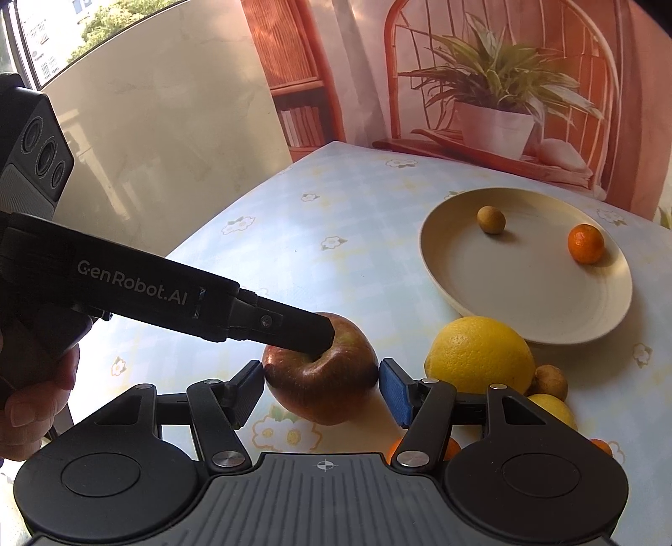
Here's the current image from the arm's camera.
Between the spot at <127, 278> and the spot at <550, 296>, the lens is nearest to the spot at <127, 278>.
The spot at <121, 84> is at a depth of 633 mm.
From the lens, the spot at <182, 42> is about 615 mm away.
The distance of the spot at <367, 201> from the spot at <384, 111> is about 307 mm.
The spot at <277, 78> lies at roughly 600 mm from the camera.
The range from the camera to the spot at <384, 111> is 531 mm.
